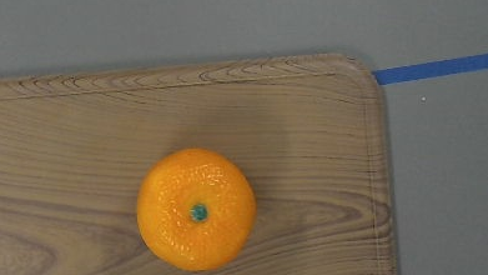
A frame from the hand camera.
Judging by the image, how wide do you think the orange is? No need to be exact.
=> 66 mm
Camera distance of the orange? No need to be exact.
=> 320 mm
